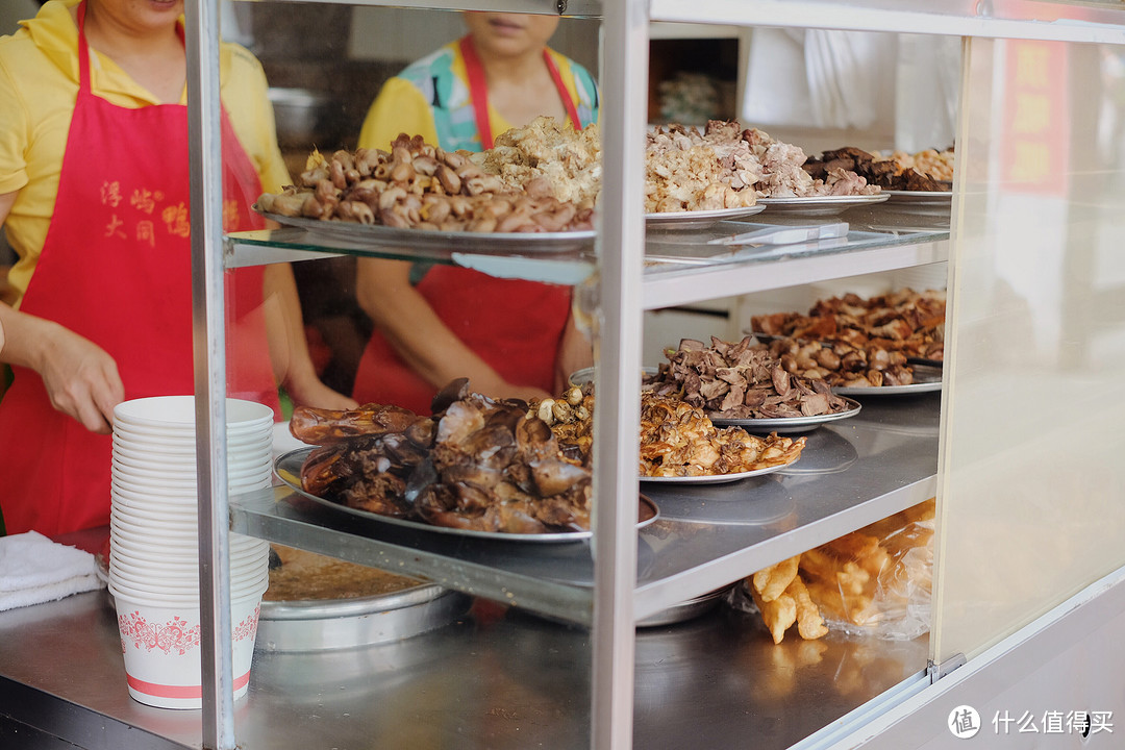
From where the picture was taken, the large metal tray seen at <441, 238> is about 4.1 ft away.
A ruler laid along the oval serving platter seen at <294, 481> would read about 1.0 ft.
